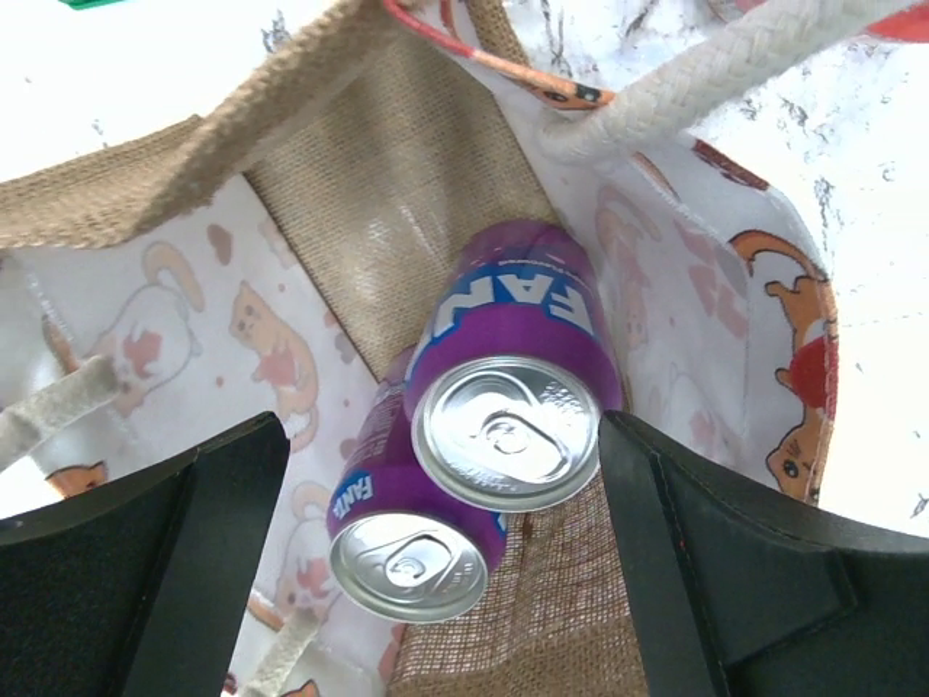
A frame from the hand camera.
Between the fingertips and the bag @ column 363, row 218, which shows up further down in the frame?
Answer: the fingertips
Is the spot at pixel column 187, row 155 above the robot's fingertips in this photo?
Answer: yep
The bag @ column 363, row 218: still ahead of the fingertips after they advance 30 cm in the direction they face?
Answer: nope
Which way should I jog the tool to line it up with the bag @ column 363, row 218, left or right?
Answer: left
